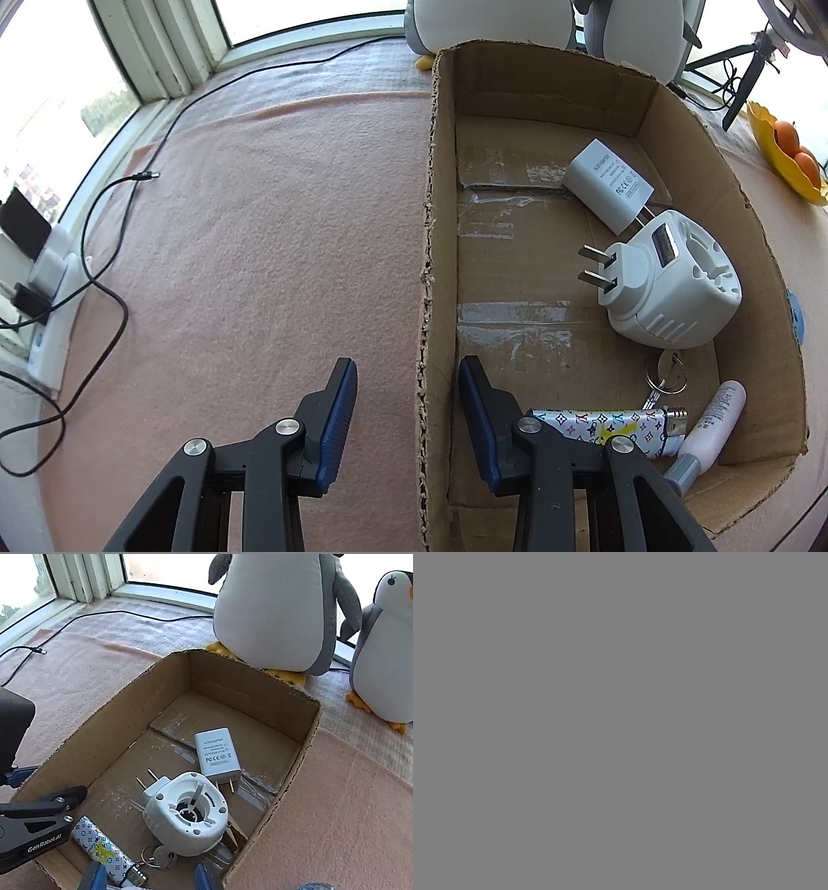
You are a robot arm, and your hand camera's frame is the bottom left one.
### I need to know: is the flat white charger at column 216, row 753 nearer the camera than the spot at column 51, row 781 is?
nope

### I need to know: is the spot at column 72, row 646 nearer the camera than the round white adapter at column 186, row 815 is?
nope

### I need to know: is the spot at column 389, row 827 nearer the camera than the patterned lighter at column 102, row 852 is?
nope

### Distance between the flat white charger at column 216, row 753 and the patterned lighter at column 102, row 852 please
They're about 13.1 cm apart.

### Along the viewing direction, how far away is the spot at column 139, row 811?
24.2 cm from the camera.

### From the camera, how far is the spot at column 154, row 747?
That's 29.5 cm.

